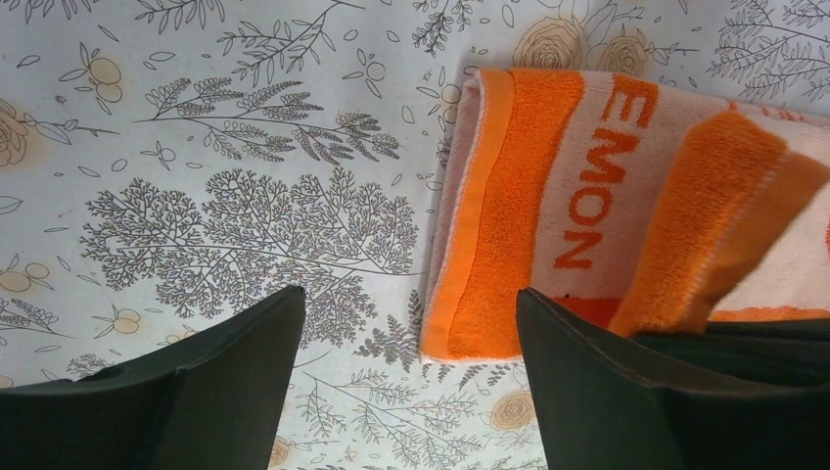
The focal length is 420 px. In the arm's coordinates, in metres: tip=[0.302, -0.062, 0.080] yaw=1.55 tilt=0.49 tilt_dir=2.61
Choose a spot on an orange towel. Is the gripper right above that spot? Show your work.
Orange towel: pixel (569, 136)
Where the gripper would land: (374, 213)
Error right in the picture ≈ 0.086 m
Error up in the picture ≈ 0.042 m
Picture right, in the arm's axes = (cos(yaw), sin(yaw)) = (cos(1.55), sin(1.55)) = (0.021, 1.000)
Picture up, in the arm's axes = (-sin(yaw), cos(yaw)) = (-1.000, 0.021)
Move = error right × picture right + error up × picture up = 0.086 × (0.021, 1.000) + 0.042 × (-1.000, 0.021) = (-0.040, 0.087) m
Goal = tip + move = (0.302, -0.062) + (-0.040, 0.087) = (0.262, 0.025) m
Distance to move = √((-0.040)² + 0.087²) = 0.096 m
Lined up (within 0.02 m)? 0.096 ≥ 0.02, so no
